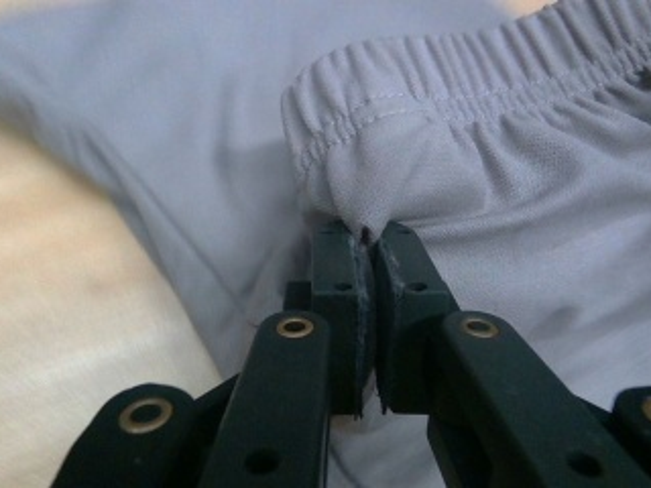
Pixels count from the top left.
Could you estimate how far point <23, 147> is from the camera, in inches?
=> 6.5 inches
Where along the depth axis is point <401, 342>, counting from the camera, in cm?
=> 7.8 centimetres
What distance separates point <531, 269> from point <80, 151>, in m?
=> 0.159 metres
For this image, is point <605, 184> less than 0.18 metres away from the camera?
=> Yes
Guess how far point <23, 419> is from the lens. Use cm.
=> 12.1 centimetres
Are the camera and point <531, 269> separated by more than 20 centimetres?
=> No
